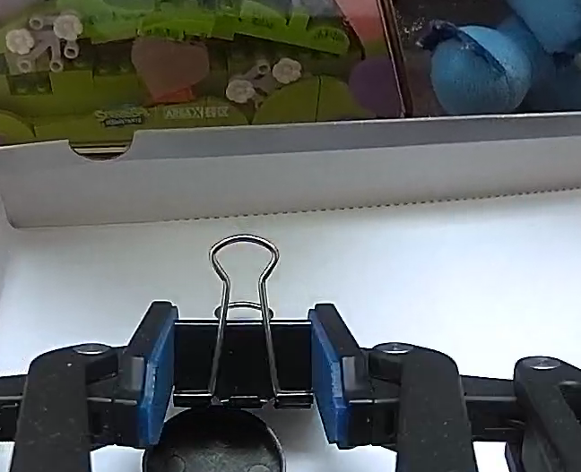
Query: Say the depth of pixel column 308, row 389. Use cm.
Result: 15.0
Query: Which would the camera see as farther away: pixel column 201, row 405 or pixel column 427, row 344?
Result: pixel column 427, row 344
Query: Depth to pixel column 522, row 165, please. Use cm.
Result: 22.8
